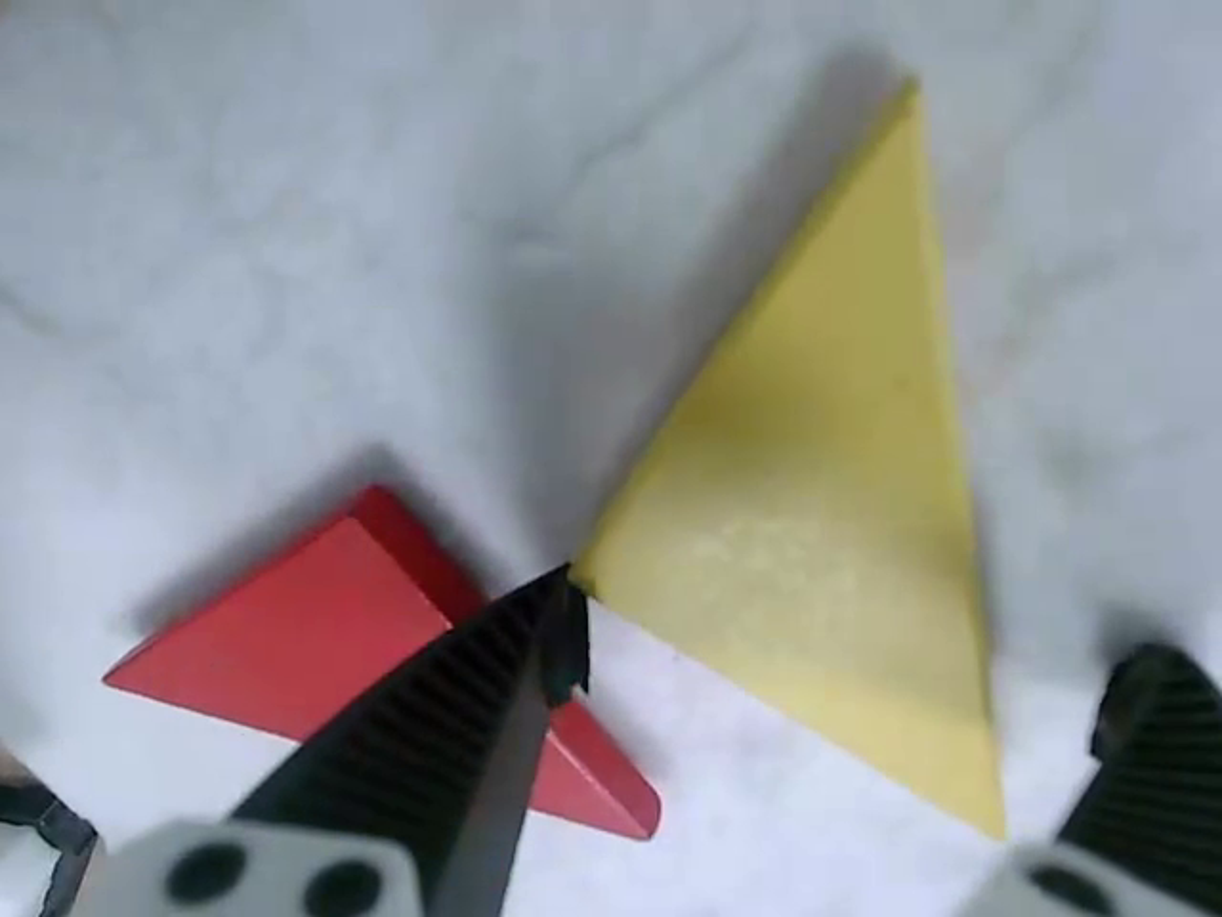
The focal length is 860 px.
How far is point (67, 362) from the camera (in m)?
0.121
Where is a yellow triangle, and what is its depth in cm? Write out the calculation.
Location: (787, 539)
Edges: (611, 501), (961, 460)
Span in pixels = √((961 − 611)² + (501 − 460)²) = 352 px
Actual span ≈ 4.3 cm
Depth = focal length × actual span / span in pixels = 860 × 4.3 / 352 = 10.5 cm
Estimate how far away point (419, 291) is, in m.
0.104
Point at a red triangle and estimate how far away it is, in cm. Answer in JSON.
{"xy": [273, 658], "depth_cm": 13.2}
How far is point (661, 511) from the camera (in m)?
0.110
